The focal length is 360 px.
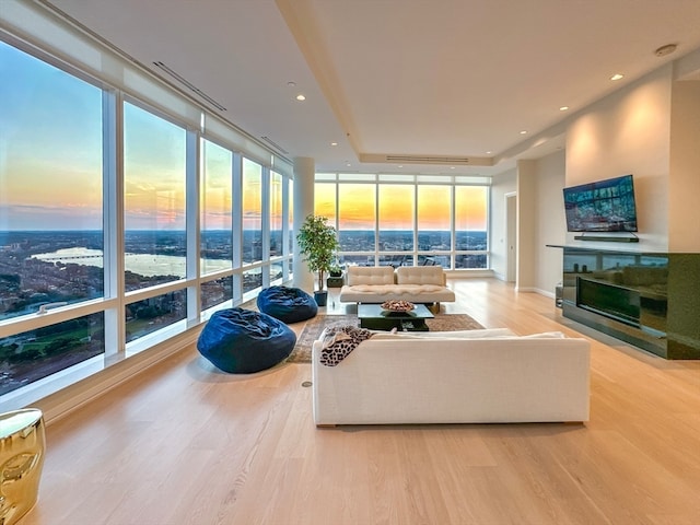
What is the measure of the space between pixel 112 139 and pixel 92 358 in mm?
2133

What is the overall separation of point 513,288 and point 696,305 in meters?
5.14

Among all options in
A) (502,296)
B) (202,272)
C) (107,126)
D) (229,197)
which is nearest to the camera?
(107,126)

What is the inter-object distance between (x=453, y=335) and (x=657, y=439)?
59.8 inches

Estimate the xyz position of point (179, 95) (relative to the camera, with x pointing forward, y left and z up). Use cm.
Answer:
(444, 209, 205)

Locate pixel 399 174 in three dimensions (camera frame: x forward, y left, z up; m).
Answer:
(10.68, -1.47, 2.61)

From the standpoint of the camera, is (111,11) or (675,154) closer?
(111,11)

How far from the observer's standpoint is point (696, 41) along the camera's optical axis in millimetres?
3641

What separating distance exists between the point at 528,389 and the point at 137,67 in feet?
15.3

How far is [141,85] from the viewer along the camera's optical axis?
3.87 metres

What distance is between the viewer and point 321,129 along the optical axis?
19.4 ft

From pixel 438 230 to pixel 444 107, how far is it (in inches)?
228

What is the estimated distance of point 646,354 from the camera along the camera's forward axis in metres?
4.24

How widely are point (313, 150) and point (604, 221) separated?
524cm

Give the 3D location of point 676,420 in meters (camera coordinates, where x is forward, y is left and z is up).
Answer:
(2.76, -2.50, -1.21)

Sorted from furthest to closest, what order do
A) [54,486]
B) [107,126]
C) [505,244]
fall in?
[505,244] → [107,126] → [54,486]

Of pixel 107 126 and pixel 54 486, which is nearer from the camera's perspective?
pixel 54 486

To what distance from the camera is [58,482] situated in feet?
6.84

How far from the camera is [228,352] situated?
3.63 meters

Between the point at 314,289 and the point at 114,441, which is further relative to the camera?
the point at 314,289

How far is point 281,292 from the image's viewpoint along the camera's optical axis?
20.0ft

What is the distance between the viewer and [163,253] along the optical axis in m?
4.50

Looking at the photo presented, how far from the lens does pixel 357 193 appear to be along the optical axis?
10867mm
